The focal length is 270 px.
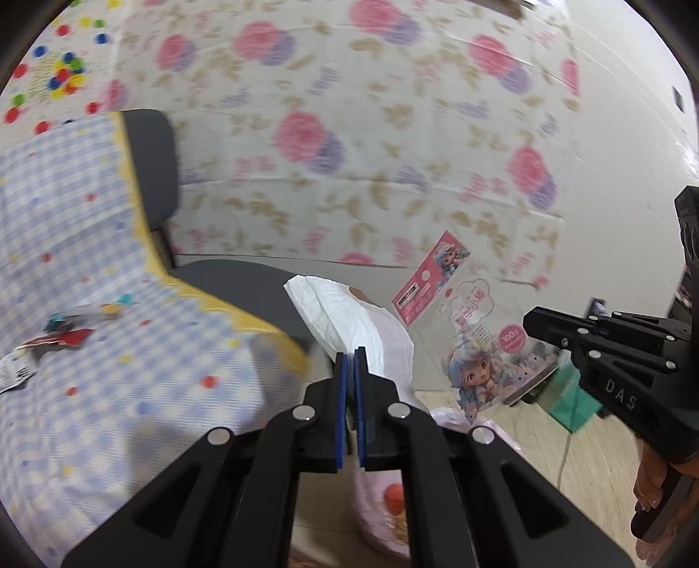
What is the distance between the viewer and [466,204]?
51.3 cm

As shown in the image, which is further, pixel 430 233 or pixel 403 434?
pixel 430 233

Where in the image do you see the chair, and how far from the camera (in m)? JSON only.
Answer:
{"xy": [245, 284], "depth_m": 0.368}

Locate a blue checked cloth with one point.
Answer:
[109,358]

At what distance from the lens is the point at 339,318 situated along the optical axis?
150mm

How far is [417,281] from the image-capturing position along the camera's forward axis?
244 millimetres

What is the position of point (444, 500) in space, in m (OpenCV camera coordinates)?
(0.021, 0.044, 0.043)

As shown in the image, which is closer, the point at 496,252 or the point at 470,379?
the point at 470,379

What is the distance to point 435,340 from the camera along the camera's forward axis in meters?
0.212

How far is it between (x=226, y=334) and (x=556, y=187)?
2.348ft

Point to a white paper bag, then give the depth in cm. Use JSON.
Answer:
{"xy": [350, 313], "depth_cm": 15.6}

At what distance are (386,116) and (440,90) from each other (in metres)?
0.129

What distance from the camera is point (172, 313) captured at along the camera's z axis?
0.305 metres

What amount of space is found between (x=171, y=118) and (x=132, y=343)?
0.553 metres

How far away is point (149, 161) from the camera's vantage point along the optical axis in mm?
363

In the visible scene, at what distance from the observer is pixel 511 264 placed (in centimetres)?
56.7

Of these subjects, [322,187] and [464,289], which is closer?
[464,289]

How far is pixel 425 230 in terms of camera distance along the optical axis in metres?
0.551

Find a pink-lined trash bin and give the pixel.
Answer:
(385, 494)

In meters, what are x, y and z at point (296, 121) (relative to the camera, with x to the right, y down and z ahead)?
(-0.105, -0.352, 0.456)

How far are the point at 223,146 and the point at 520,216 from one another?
2.250 ft
